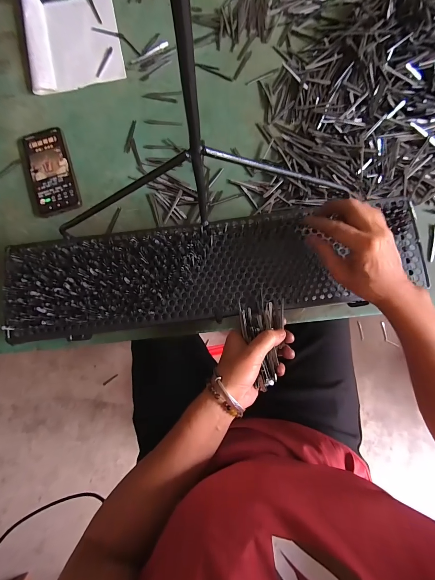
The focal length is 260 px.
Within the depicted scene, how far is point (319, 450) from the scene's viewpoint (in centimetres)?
34.7

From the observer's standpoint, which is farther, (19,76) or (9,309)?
(19,76)

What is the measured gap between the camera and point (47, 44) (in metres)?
0.503

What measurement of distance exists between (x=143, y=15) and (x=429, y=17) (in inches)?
20.44

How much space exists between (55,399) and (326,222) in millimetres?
1115

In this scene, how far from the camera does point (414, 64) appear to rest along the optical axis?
0.439 meters

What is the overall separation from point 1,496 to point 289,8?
1.715 meters

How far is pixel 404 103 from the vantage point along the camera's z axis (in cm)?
44.7

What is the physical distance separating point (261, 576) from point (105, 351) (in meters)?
0.954

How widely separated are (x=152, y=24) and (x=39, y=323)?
1.996 feet

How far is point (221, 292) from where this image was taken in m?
0.366

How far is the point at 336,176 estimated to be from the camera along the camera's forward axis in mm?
433

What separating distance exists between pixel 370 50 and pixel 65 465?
1.505 metres

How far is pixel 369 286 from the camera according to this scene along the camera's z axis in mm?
285

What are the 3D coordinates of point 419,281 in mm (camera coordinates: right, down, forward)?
(288, -12, 367)

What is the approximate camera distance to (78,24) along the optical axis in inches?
20.10

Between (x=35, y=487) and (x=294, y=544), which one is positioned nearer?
(x=294, y=544)

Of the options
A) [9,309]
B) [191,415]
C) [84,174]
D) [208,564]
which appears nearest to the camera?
[208,564]

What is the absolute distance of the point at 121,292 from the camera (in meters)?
0.358

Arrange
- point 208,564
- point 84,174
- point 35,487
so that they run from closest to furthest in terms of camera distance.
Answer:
1. point 208,564
2. point 84,174
3. point 35,487

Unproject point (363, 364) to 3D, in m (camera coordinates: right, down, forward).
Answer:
(0.580, 0.297, 1.018)

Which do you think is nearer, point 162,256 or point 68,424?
point 162,256

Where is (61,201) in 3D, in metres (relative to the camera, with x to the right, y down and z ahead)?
(-0.278, -0.157, 0.457)
